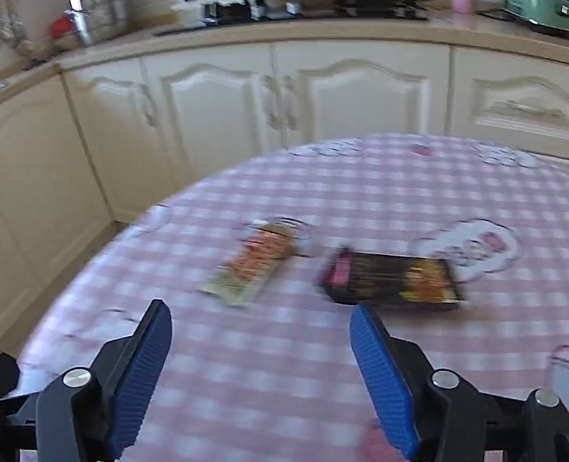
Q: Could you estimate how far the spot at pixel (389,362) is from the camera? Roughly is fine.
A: 9 centimeters
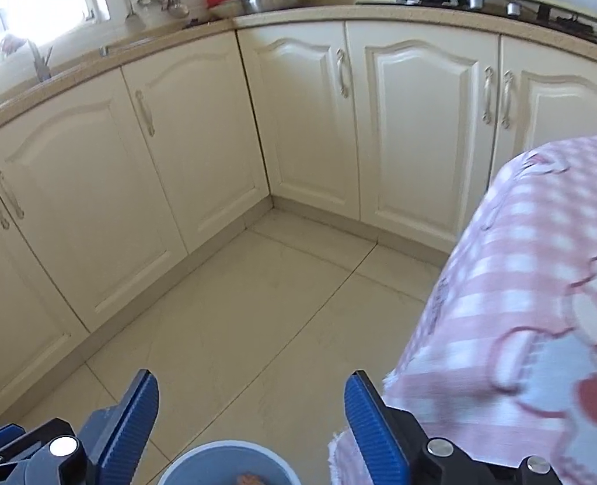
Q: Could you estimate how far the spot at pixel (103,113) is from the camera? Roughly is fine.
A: 81 centimeters
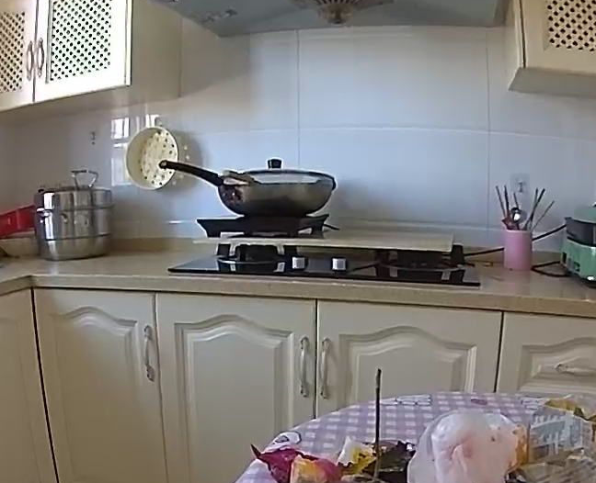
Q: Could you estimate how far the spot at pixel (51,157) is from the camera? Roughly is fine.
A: 212 centimeters
